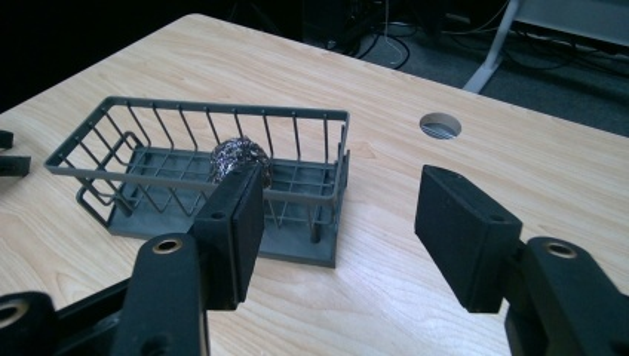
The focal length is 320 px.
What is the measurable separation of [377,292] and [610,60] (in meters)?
2.02

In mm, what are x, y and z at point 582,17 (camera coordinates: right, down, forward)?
(1056, -633, 1262)

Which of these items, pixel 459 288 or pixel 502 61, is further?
pixel 502 61

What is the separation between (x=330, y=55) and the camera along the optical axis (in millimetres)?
513

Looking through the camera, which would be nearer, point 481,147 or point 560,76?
point 481,147

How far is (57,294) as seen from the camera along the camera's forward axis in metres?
0.29

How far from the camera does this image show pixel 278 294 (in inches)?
10.85

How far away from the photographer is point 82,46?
2.545 feet

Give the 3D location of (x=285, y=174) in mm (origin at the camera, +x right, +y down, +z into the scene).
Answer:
(-27, -3, 312)

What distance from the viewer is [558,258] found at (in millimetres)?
63

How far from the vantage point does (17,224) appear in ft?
1.11

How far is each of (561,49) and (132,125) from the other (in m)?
2.04

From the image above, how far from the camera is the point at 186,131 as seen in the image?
418 mm

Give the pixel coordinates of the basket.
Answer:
(201, 178)

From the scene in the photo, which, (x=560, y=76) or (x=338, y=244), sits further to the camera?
(x=560, y=76)

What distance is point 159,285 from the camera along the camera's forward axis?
56 millimetres

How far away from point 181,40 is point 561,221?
0.62 m

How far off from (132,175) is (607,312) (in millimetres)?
261
